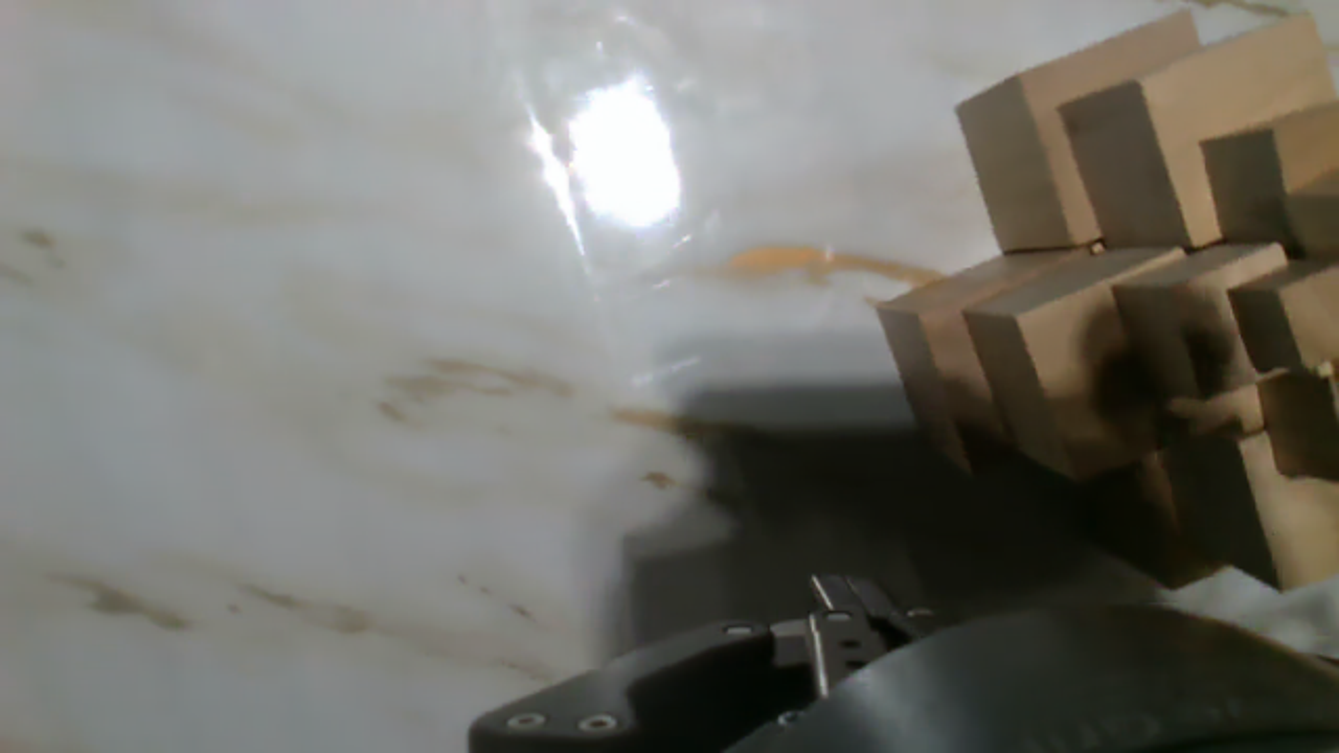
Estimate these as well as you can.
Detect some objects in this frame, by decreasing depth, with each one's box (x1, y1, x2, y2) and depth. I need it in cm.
- wooden block: [1082, 454, 1222, 588]; 33.2 cm
- wooden block: [958, 13, 1201, 251]; 31.7 cm
- wooden block: [877, 251, 1084, 471]; 30.7 cm
- wooden block: [1163, 433, 1339, 590]; 27.9 cm
- wooden block: [1165, 385, 1266, 437]; 26.3 cm
- wooden block: [1061, 15, 1335, 247]; 26.3 cm
- wooden block: [967, 249, 1184, 479]; 26.0 cm
- wooden block: [1201, 102, 1339, 247]; 23.5 cm
- wooden block: [1113, 243, 1287, 400]; 23.0 cm
- wooden block: [1230, 261, 1339, 372]; 21.1 cm

